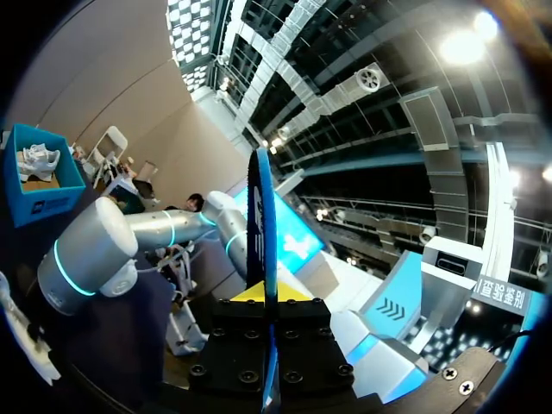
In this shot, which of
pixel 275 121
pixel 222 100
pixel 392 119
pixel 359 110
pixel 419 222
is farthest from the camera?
pixel 222 100

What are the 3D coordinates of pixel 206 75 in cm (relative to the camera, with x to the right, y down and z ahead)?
(-298.4, -598.1, 597.4)

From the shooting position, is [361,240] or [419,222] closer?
[419,222]

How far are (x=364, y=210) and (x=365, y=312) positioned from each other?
5762 mm

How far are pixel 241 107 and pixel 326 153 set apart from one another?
147.33 inches

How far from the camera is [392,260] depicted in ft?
19.245

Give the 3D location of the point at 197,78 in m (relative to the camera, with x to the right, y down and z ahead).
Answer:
(-3.296, -5.750, 5.802)

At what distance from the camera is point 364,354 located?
0.273m

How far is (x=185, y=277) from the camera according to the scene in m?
1.326

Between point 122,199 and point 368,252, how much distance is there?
7.769 metres

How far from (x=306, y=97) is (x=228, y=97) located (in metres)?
4.232

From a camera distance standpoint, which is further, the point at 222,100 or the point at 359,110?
the point at 222,100

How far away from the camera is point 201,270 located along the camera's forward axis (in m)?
1.977

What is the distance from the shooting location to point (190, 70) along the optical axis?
503.4 cm

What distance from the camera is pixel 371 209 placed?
6401 millimetres

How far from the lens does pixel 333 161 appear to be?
20.837 ft

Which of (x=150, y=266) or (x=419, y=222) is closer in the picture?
(x=150, y=266)

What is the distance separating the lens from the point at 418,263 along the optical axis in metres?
1.664

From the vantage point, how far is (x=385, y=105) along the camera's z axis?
11.471 ft

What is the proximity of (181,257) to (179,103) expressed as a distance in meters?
2.092

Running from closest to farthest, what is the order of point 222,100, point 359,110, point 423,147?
point 423,147
point 359,110
point 222,100

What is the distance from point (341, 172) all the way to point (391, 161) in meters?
2.022

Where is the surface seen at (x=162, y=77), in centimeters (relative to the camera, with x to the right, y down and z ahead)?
(-139.9, -168.0, 148.8)
